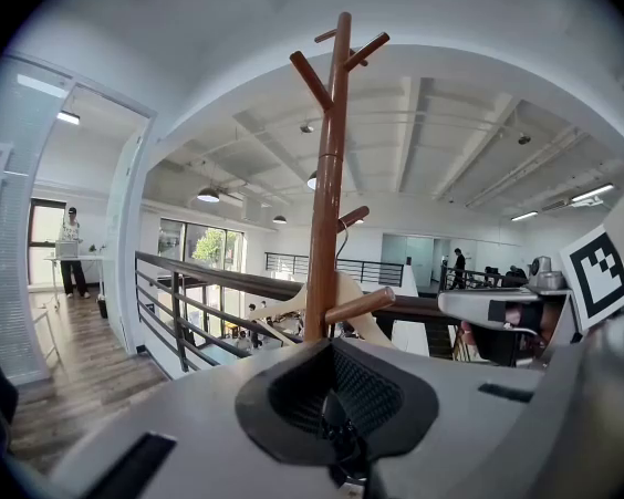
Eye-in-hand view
The point at (460, 211) is at a depth of 4.7 m.
From the viewpoint of this photo, the point at (464, 226) is 4.6 m away.
The point at (470, 189) appears at a camera distance of 3.9 m.
The z-distance from the camera to the point at (226, 298) is 5.4 m.
The point at (349, 295) and the point at (464, 226) are 7.1 m apart.
Of the point at (309, 154) and the point at (349, 295), the one nearer the lens is the point at (349, 295).
The depth of the point at (352, 183) is 5.2 m.
Straight-line distance, the point at (226, 298) to the point at (460, 211): 8.9 m.
